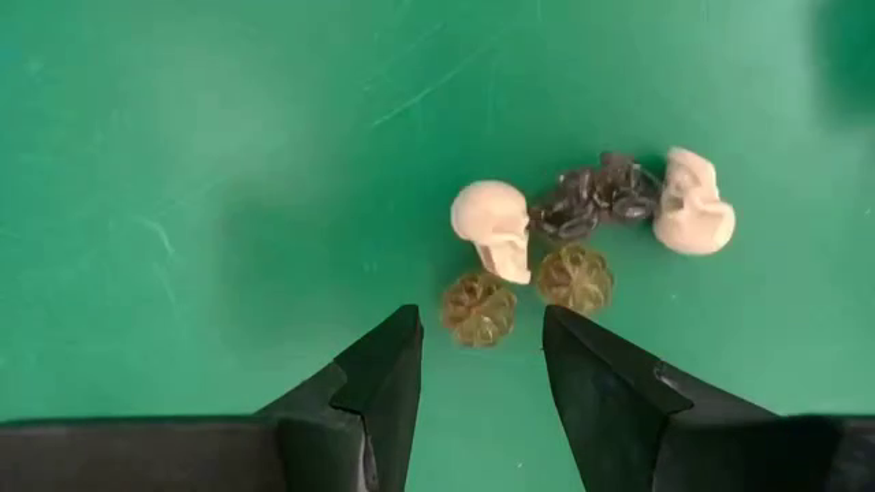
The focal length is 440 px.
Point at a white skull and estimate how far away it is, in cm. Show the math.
Location: (490, 212)
Endpoints: (489, 180), (491, 272)
Size in pixels = √((491 - 489)² + (272 - 180)²) = 92 px
Real size ≈ 2.4 cm
Depth = focal length × real size / size in pixels = 440 × 2.4 / 92 = 11.5 cm
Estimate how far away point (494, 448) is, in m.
0.144
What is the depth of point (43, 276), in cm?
12.4
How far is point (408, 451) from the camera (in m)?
0.089
